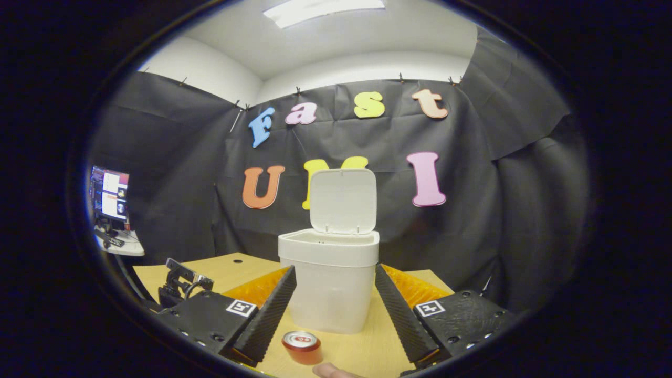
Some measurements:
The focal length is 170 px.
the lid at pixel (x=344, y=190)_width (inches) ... 7.6
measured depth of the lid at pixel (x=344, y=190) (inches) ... 18.3
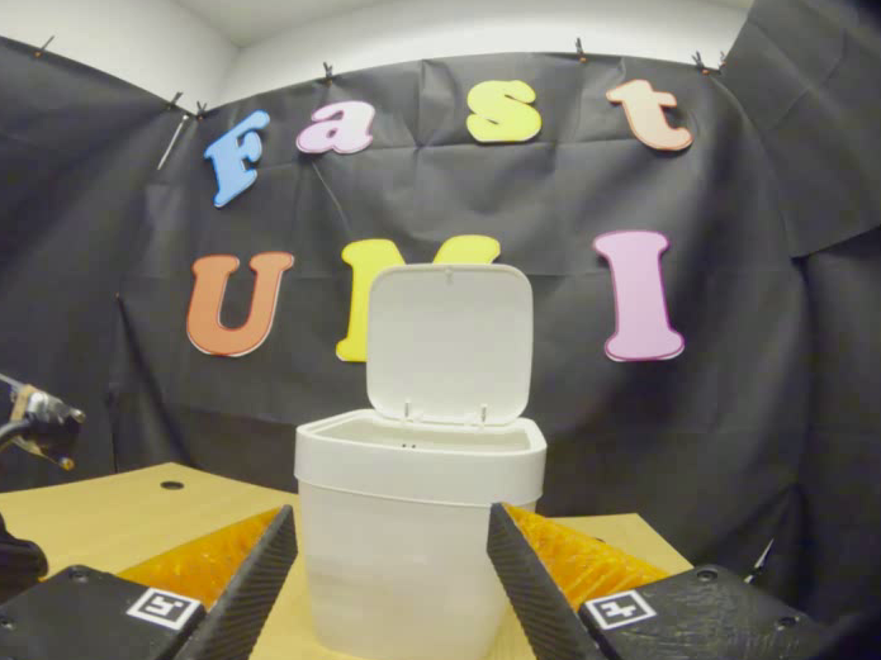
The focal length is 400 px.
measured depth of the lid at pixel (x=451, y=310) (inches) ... 17.9
